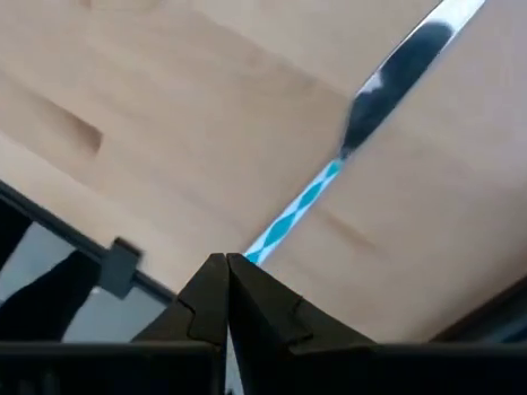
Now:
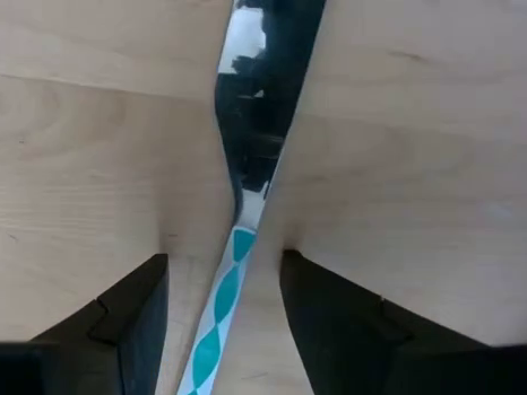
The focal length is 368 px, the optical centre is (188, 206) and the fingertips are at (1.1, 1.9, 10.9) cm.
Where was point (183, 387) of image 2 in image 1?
[260, 239]
